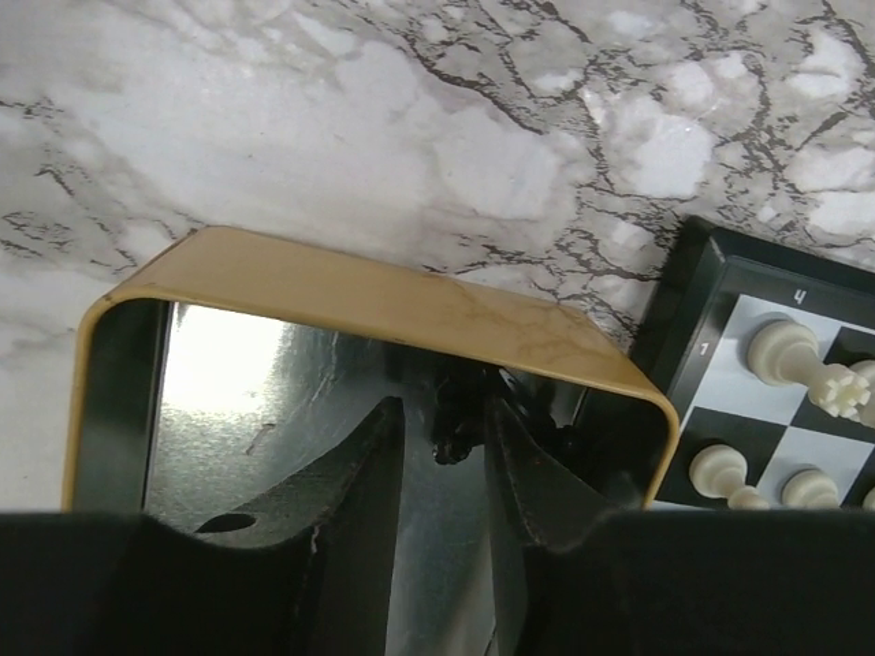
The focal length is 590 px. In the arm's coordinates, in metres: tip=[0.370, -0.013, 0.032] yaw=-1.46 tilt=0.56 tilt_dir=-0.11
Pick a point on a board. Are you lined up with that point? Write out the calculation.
Board: pixel (745, 283)
Where the gripper would land: (438, 388)
Offset right in the picture ≈ 0.077 m
Offset up in the picture ≈ 0.030 m
Picture right, in the arm's axes = (cos(yaw), sin(yaw)) = (cos(-1.46), sin(-1.46)) = (0.111, -0.994)
Picture up, in the arm's axes = (-sin(yaw), cos(yaw)) = (0.994, 0.111)
Move = offset right × picture right + offset up × picture up = 0.077 × (0.111, -0.994) + 0.030 × (0.994, 0.111) = (0.038, -0.073) m
New position = tip + move = (0.370, -0.013) + (0.038, -0.073) = (0.408, -0.086) m
Length of the move = √(0.038² + (-0.073)²) = 0.082 m
Lined up (within 0.02 m)? 0.082 ≥ 0.02, so no
